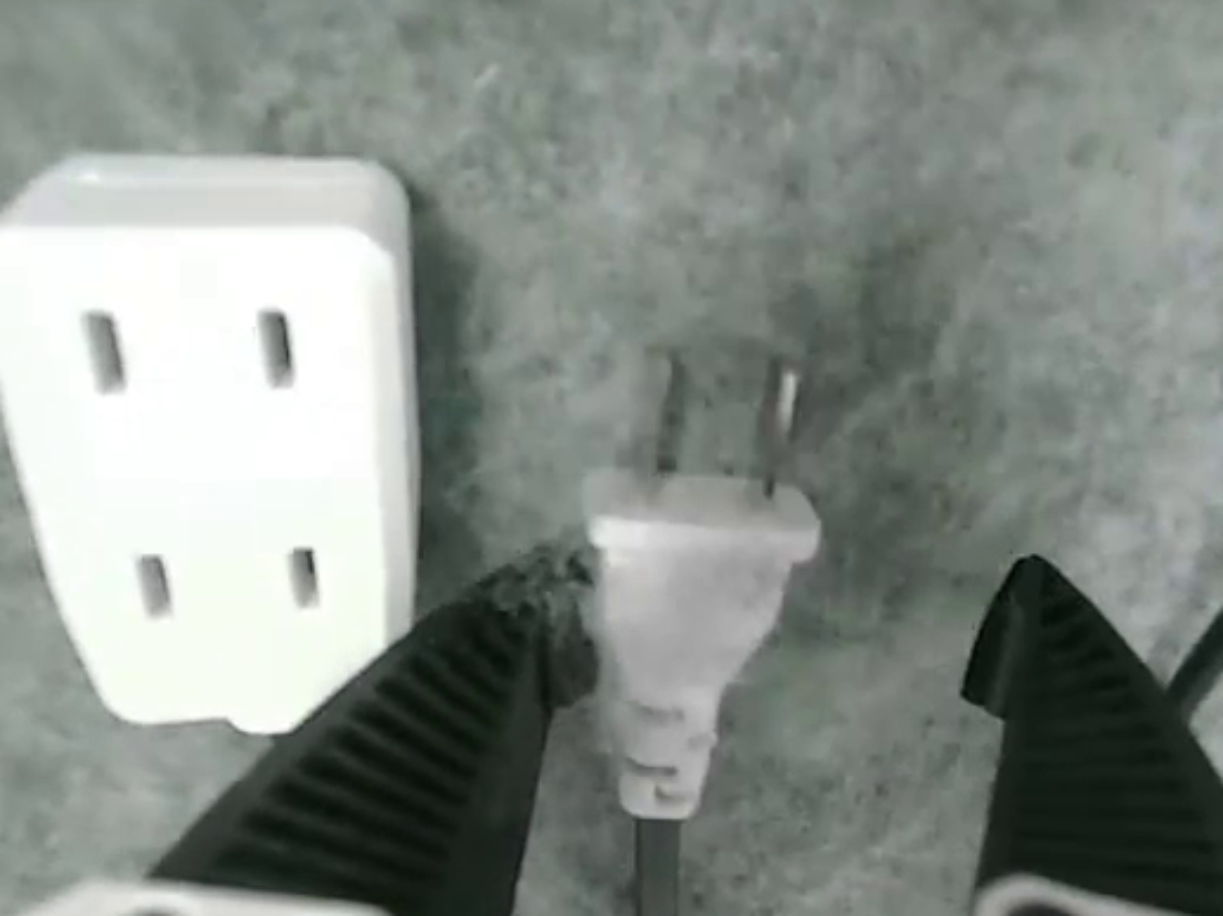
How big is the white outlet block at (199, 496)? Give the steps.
Real size ≈ 5.4 cm
Edge pixels: (184, 157), (209, 718)
Size in pixels = √((209 − 184)² + (718 − 157)²) = 562 px
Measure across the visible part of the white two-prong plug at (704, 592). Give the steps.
Real size ≈ 2.0 cm
Edge pixels: (593, 597), (785, 589)
Size in pixels = √((785 − 593)² + (597 − 589)²) = 192 px
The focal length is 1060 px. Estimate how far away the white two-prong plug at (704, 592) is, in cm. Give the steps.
Depth = focal length × real size / size in pixels = 1060 × 2.0 / 192 = 11.0 cm
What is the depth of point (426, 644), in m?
0.103
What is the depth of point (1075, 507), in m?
0.128
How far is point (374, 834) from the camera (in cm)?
8.5
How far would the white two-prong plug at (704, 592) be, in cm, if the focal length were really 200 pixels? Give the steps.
Depth = focal length × real size / size in pixels = 200 × 2.0 / 192 = 2.1 cm
